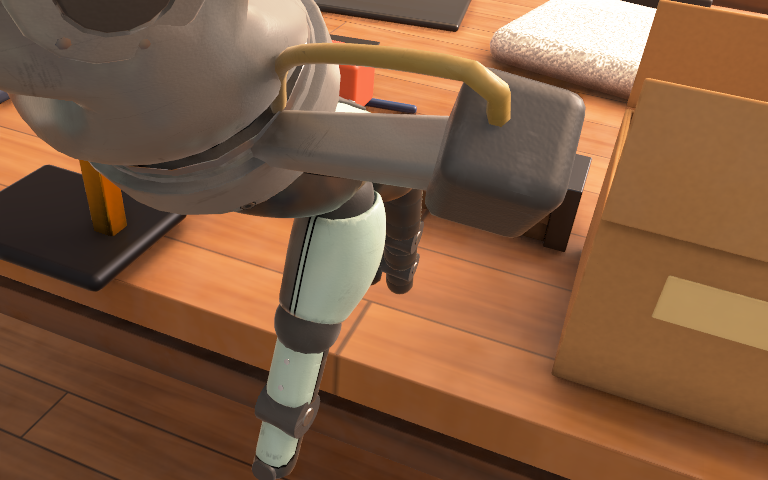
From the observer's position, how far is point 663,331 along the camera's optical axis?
500 millimetres

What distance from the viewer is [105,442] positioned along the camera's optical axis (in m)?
1.34

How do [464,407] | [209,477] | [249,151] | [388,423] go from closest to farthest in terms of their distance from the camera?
[249,151], [464,407], [388,423], [209,477]

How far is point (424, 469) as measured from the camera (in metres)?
0.68

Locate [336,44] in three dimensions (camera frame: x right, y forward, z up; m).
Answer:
(-0.007, 0.104, 0.030)

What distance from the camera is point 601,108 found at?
1.01 metres

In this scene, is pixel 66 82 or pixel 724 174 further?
pixel 724 174

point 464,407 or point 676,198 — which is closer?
point 676,198

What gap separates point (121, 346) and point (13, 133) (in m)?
0.30

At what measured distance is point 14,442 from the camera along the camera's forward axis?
4.348 ft

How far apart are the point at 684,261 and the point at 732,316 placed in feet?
0.18

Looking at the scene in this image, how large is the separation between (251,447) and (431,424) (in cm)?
88.7

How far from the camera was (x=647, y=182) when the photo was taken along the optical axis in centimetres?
44.1

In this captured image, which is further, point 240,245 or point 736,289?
point 240,245

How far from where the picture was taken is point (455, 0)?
1.35 meters

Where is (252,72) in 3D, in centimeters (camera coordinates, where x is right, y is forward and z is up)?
(-2.3, 11.8, 2.9)

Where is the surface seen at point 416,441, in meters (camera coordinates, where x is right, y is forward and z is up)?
(0.032, 0.664, -0.198)

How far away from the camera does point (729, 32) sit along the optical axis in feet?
1.82

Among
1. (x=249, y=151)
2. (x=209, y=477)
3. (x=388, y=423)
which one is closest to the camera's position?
(x=249, y=151)

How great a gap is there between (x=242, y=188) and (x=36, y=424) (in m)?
1.43

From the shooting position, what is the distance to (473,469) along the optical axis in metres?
0.66

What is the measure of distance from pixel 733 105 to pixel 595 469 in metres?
0.29

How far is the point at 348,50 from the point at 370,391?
0.50 metres
